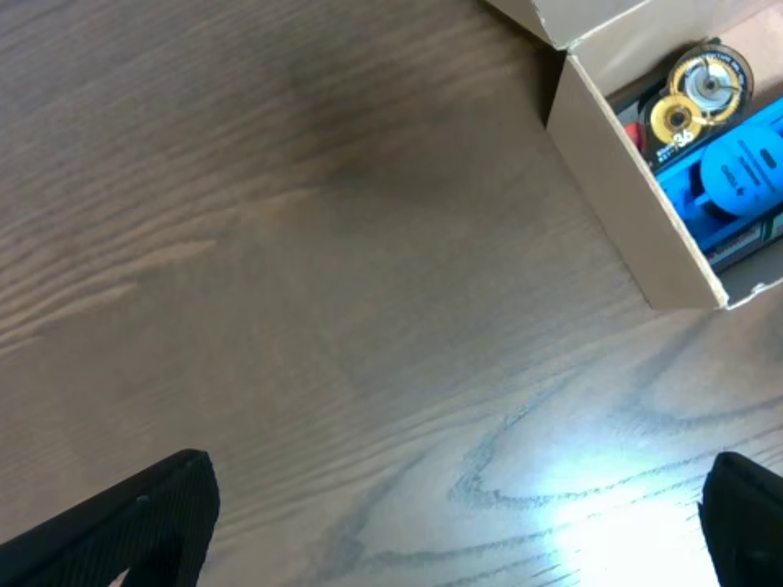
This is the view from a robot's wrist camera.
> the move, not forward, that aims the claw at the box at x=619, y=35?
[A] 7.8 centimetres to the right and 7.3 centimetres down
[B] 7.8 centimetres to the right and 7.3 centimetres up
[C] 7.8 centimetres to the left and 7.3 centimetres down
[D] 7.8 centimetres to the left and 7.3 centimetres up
[B] 7.8 centimetres to the right and 7.3 centimetres up
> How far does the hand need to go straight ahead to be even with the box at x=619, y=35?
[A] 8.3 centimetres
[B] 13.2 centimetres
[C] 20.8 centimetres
[C] 20.8 centimetres
